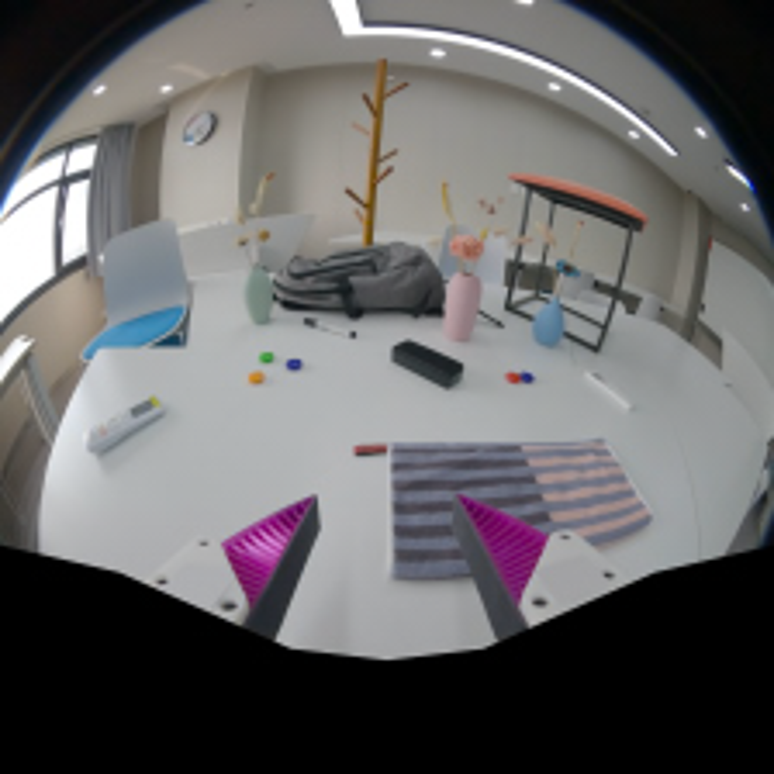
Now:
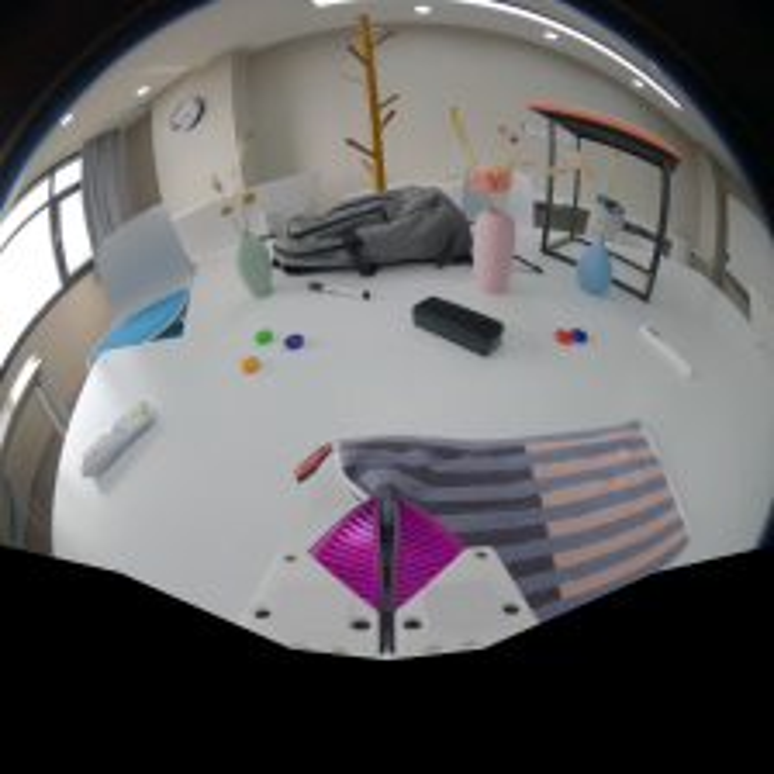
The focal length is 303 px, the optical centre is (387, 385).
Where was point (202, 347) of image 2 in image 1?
[208, 358]
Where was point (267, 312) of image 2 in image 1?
[266, 338]
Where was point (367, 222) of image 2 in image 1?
[359, 272]
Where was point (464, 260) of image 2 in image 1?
[437, 313]
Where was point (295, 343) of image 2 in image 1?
[295, 366]
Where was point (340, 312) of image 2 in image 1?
[331, 346]
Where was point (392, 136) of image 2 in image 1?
[386, 189]
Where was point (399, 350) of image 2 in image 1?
[379, 379]
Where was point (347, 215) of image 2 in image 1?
[342, 264]
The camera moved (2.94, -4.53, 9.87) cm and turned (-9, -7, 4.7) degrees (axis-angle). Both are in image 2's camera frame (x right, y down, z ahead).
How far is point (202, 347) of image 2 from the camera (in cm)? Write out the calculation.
In image 1: (208, 358)
Lens distortion: too large to triangulate
Estimated depth: about 46.9 cm
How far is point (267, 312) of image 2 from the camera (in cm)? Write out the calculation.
In image 1: (266, 338)
Lens distortion: too large to triangulate
Estimated depth: about 53.7 cm
